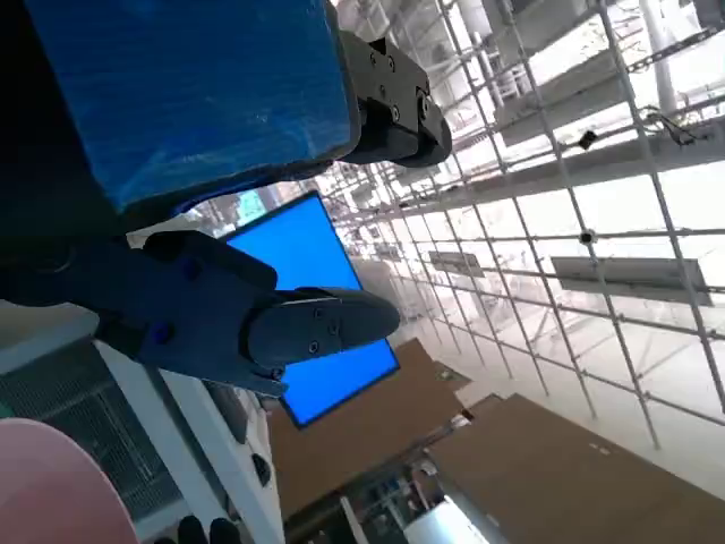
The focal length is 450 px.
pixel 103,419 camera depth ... 1.14 metres
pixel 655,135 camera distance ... 2.38 metres
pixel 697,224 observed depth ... 2.48 metres
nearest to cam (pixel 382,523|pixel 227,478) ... pixel 227,478
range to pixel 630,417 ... 3.23 metres
